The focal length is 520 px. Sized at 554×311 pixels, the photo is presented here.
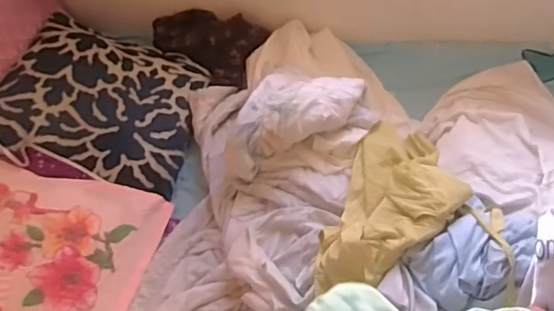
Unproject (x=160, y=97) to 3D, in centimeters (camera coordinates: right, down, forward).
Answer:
(-27.6, -13.9, 134.5)

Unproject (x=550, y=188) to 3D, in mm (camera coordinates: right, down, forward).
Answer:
(539, 62, 964)

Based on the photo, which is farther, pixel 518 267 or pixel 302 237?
pixel 302 237

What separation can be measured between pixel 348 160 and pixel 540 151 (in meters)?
0.404

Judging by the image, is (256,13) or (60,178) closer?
(60,178)

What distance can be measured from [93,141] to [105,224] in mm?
218

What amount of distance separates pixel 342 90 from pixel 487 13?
1.497 ft

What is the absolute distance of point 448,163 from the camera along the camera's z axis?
3.598ft

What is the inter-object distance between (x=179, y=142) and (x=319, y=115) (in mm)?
399

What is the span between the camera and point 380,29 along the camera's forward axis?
1374mm

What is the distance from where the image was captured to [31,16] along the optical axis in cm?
149.8

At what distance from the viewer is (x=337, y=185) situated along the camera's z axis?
1091mm

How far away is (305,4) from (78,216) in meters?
0.749

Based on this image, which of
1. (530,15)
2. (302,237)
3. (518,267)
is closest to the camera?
(518,267)

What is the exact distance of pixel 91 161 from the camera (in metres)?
1.269

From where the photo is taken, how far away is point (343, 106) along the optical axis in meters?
1.105

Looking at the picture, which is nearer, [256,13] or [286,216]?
[286,216]

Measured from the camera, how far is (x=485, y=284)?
84.5 cm

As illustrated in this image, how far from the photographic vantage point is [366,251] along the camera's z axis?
926mm

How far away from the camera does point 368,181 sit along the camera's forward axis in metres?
1.063

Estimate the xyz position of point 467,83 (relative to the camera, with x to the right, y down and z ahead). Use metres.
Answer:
(0.457, -0.175, 1.220)

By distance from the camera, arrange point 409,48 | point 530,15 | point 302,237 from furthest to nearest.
point 409,48 → point 530,15 → point 302,237

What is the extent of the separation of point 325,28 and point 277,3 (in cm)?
14.0
